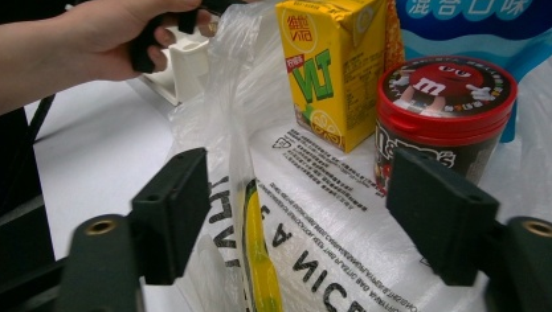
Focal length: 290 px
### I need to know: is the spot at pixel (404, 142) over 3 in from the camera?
yes

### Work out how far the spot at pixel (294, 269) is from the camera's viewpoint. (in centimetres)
17

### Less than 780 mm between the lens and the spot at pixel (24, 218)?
yes

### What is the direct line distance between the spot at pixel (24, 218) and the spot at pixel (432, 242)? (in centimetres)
44

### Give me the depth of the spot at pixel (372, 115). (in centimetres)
22

